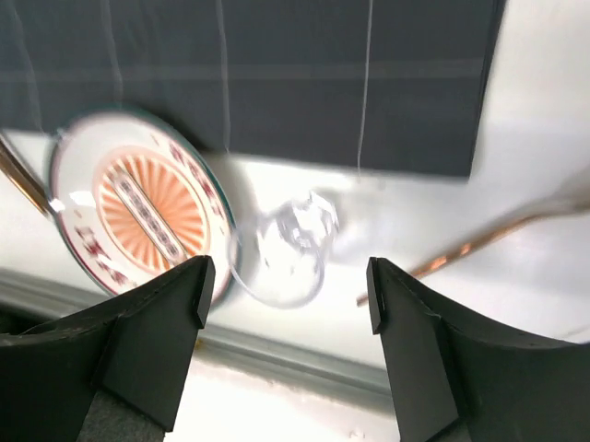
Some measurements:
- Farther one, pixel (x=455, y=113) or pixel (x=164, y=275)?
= pixel (x=455, y=113)
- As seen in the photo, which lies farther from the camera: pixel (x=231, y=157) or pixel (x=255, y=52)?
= pixel (x=231, y=157)
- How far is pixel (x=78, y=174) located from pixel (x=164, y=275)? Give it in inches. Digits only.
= 10.9
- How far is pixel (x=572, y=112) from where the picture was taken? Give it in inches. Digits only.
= 7.7
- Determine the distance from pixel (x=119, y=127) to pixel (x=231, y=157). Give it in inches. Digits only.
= 4.0
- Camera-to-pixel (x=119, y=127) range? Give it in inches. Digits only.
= 11.5
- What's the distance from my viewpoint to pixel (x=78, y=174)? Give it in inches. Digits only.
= 13.2
